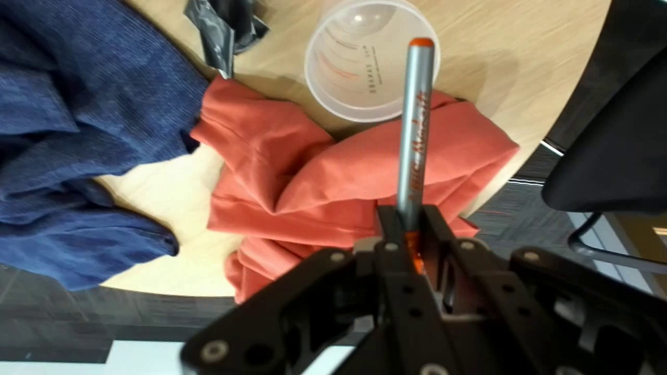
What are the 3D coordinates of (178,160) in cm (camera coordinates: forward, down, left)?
(48.5, -3.6, 20.0)

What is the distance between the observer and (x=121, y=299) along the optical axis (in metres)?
2.496

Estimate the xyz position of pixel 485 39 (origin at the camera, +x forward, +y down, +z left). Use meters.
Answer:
(0.374, -0.146, -0.145)

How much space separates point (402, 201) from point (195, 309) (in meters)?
2.802

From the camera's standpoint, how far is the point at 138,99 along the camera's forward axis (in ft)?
1.291

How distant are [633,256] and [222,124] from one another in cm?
127.4

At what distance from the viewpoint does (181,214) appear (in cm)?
57.0

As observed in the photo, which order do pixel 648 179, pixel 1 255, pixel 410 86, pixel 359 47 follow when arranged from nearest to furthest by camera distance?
pixel 410 86 → pixel 359 47 → pixel 1 255 → pixel 648 179

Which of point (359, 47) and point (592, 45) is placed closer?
point (359, 47)

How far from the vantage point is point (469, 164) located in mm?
397

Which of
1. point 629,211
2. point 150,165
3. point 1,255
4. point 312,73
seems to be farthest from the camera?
point 629,211

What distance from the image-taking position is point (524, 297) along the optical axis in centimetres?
9.5

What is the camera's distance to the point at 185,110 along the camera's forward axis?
0.406 meters

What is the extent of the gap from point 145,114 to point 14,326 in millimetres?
3358

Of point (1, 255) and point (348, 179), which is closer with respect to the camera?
point (348, 179)

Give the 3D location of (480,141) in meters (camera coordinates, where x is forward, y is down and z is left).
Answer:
(0.383, -0.047, -0.143)

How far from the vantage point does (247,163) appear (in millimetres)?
405

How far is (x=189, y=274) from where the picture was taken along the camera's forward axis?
70.8 centimetres

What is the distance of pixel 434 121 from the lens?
0.403 m

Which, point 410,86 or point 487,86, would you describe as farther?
point 487,86

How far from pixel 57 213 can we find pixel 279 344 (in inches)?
21.56

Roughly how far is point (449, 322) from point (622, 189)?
4.042ft

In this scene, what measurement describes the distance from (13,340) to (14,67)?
143.26 inches
